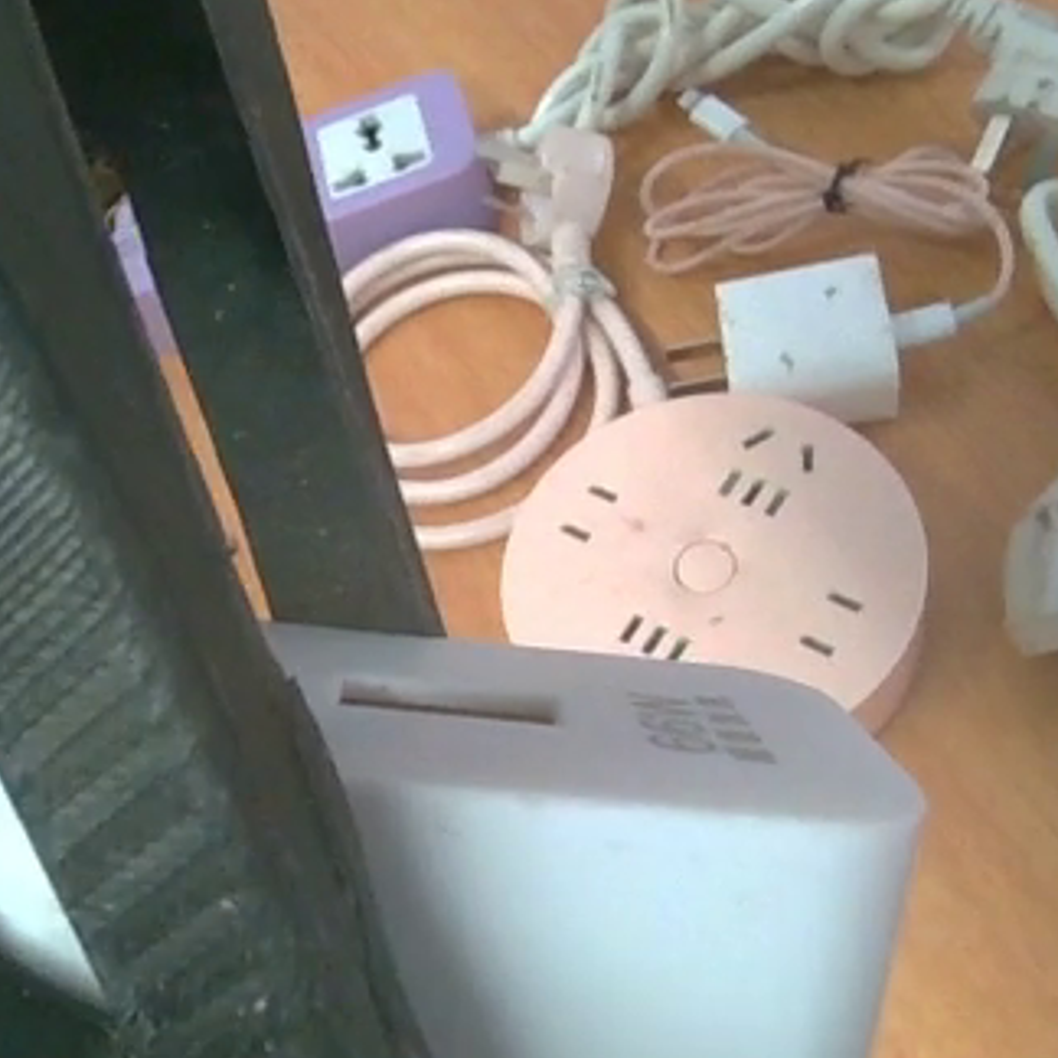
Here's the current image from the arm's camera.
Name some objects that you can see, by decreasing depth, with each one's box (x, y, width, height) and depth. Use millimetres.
1. purple power strip: [111, 72, 389, 281], 395 mm
2. white charger adapter: [715, 251, 242, 174], 327 mm
3. pink round power strip: [500, 392, 427, 336], 308 mm

